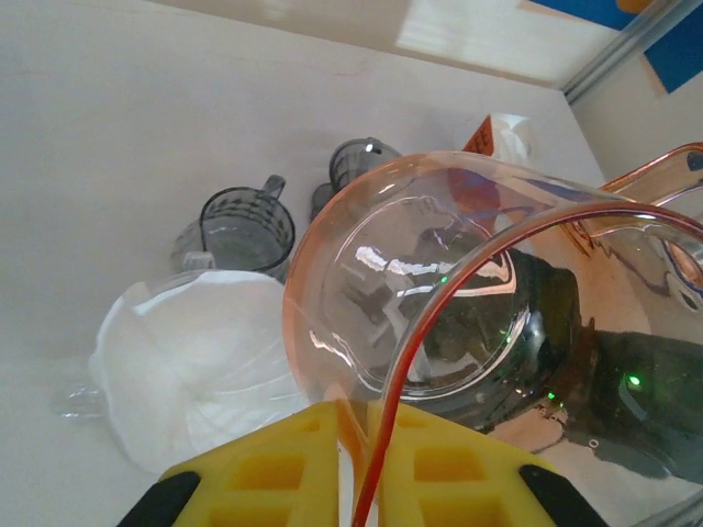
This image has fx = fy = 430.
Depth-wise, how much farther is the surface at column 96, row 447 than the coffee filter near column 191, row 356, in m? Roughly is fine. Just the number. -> 0.07
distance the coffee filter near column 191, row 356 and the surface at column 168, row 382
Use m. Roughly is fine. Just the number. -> 0.02
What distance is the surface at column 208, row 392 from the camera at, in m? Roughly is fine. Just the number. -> 0.26
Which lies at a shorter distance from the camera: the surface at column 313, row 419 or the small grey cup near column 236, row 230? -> surface at column 313, row 419
